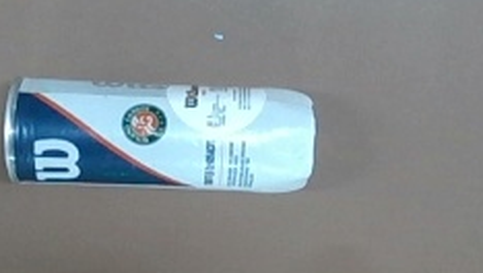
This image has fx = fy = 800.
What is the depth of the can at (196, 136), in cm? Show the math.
True size ≈ 20.9 cm
Edge pixels: (4, 129), (311, 141)
Apparent size = √((311 - 4)² + (141 - 129)²) = 307 px
Distance from the camera = focal length · true size / apparent size = 800 · 20.9 / 307 = 54.5 cm
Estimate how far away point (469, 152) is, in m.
0.622
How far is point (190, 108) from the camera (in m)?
0.548
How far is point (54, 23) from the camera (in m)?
0.595
